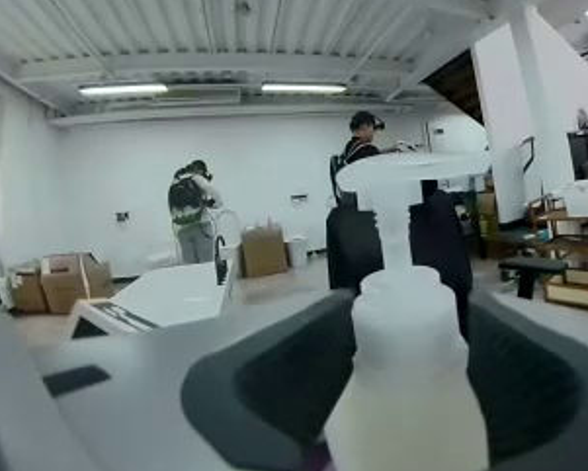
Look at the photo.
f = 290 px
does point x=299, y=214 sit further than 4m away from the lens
yes
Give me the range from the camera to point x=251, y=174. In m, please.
5.09m
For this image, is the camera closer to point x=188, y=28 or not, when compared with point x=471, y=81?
yes
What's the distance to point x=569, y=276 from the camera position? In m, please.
1.66m
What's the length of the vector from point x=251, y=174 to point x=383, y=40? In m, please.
3.05m
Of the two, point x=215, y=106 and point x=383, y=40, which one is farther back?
point x=215, y=106
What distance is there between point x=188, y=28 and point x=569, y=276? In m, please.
4.39m
